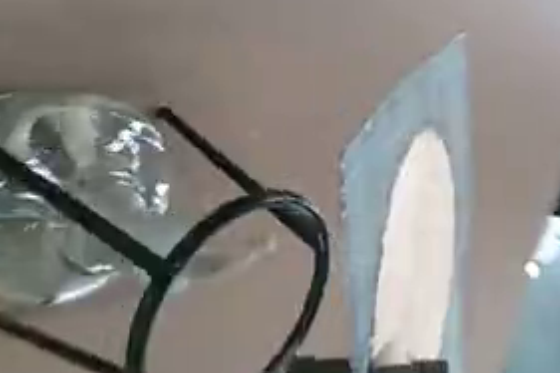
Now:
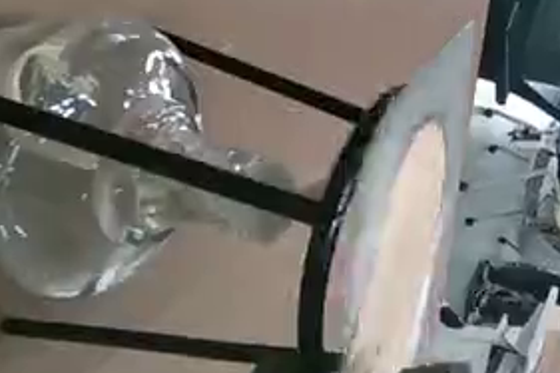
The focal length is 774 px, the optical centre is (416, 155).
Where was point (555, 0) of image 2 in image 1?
out of view
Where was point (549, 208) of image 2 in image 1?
out of view
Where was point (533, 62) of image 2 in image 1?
out of view
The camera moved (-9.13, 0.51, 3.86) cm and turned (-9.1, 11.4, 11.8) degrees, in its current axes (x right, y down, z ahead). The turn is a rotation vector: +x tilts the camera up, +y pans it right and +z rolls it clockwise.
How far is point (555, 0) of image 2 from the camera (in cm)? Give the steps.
In image 1: out of view, so can't triangulate
Estimated depth ≈ 179.4 cm
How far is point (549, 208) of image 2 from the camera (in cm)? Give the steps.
In image 1: out of view, so can't triangulate
Estimated depth ≈ 461.1 cm
